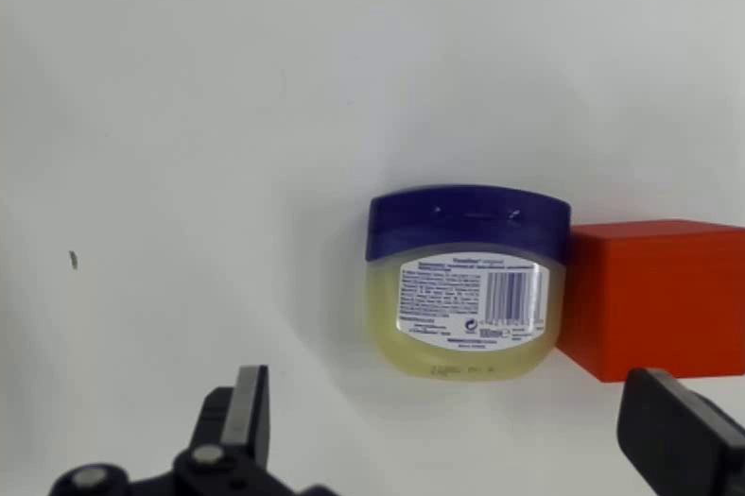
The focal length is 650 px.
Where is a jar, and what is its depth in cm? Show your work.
Position in the image: (464, 241)
Edges: (458, 380), (471, 185)
Span in the image = √((471 - 458)² + (380 - 185)²) = 195 px
True span ≈ 6.8 cm
Distance = focal length · true span / span in the image = 650 · 6.8 / 195 = 22.7 cm
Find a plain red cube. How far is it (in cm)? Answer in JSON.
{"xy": [662, 274], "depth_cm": 21.0}
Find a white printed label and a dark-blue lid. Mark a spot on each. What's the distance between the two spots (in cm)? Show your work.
White printed label: at (473, 293), depth ≈ 21.9 cm
Dark-blue lid: at (435, 214), depth ≈ 21.6 cm
Difference in the image plane ≈ 2.9 cm
Depth difference = 21.9 - 21.6 = 0.3 cm
Distance = √(difference in the image plane² + depth difference²) = √(2.9² + 0.3²) = 2.9 cm
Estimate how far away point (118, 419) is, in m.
0.281
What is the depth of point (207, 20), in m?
0.245
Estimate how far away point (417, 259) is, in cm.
22.0
